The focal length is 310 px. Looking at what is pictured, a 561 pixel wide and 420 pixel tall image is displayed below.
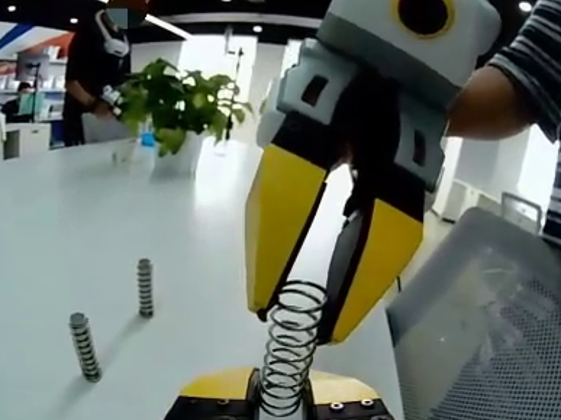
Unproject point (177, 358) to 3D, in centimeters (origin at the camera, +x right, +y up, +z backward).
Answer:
(-8.6, -12.3, -22.3)

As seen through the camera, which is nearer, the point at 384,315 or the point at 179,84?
the point at 384,315

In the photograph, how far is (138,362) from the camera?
20.7cm

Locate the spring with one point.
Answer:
(292, 343)

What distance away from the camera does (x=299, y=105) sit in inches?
4.25

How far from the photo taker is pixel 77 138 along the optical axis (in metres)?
1.193

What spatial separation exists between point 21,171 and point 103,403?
86.3cm

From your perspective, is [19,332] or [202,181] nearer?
[19,332]

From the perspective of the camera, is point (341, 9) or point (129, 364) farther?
point (129, 364)

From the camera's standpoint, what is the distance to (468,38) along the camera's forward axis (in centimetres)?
10.8

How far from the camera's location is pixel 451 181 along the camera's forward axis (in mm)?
3928

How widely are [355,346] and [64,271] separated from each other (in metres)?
0.344

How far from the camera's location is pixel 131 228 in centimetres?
45.3

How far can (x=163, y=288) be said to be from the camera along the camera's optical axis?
1.036 feet

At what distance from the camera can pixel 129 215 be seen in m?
0.504

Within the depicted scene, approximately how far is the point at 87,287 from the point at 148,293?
0.307 feet

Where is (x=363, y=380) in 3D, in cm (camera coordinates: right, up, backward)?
(7.6, -14.9, -23.5)

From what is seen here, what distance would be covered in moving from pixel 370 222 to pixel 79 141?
1514mm
